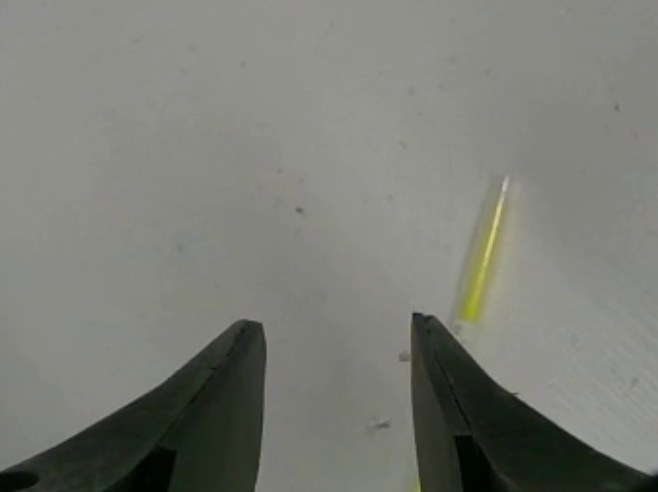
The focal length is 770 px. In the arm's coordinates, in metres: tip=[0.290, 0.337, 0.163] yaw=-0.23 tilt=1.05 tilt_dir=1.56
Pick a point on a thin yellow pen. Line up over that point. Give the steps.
Thin yellow pen: pixel (481, 251)
Spot straight below the gripper: (485, 337)
Error right in the picture ~ 0.000 m
Error up in the picture ~ 0.030 m
Picture right, in the arm's axes = (cos(yaw), sin(yaw)) = (cos(-0.23), sin(-0.23)) = (0.974, -0.228)
Picture up, in the arm's axes = (-sin(yaw), cos(yaw)) = (0.228, 0.974)
Move = error right * picture right + error up * picture up = 0.000 * (0.974, -0.228) + 0.030 * (0.228, 0.974) = (0.007, 0.029) m
Target = tip + move = (0.290, 0.337) + (0.007, 0.029) = (0.297, 0.366) m
Length of the move = sqrt(0.007**2 + 0.029**2) = 0.030 m
Lined up already (within 0.02 m)? 0.030 >= 0.02, so no
